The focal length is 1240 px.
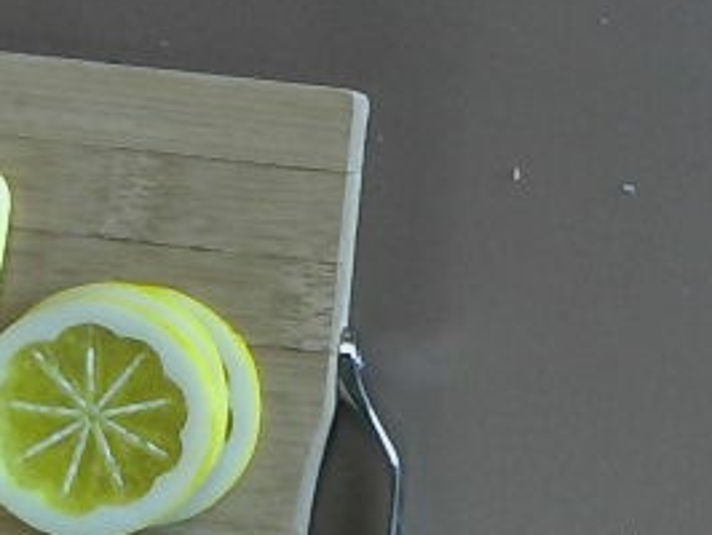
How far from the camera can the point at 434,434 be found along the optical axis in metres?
0.326

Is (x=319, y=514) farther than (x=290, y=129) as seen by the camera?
Yes

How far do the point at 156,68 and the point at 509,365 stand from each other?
0.116 meters

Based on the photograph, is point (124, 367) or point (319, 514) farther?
point (319, 514)

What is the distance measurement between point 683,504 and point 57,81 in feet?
0.624

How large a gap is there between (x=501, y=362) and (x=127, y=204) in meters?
0.101

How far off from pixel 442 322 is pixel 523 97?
0.062 meters

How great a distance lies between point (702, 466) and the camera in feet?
1.038

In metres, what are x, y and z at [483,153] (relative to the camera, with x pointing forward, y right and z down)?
(0.317, 0.032, -0.029)

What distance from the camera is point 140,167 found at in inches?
12.34

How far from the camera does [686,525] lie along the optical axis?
31.9cm

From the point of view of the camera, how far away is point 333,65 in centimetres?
32.0

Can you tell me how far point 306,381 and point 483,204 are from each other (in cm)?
6.3

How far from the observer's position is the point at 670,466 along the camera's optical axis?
1.043 feet

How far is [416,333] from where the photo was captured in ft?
1.062

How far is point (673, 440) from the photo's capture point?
0.317m

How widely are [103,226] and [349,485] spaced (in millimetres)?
90

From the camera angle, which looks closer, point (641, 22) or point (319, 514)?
point (641, 22)

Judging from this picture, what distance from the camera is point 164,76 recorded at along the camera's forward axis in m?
0.311

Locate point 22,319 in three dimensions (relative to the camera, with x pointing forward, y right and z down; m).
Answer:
(0.308, -0.077, 0.012)

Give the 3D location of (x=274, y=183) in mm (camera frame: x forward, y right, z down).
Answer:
(309, -20, -21)
